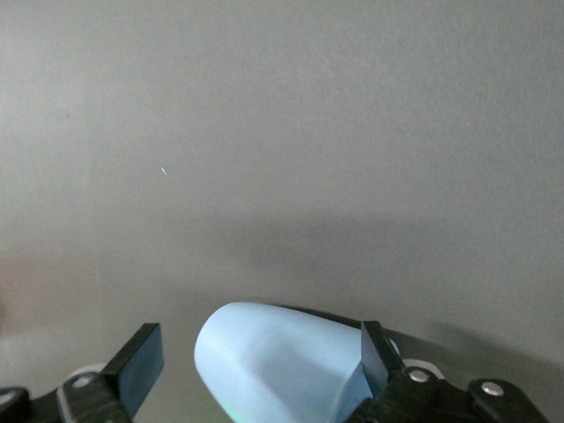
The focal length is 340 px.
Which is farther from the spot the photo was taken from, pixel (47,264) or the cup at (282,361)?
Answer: pixel (47,264)
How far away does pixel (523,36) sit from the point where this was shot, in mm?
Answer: 142 millimeters
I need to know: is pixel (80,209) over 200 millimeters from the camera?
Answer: yes
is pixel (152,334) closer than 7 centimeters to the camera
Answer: no
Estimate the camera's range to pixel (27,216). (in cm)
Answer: 51.1 centimeters
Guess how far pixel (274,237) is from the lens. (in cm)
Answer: 23.4 centimeters
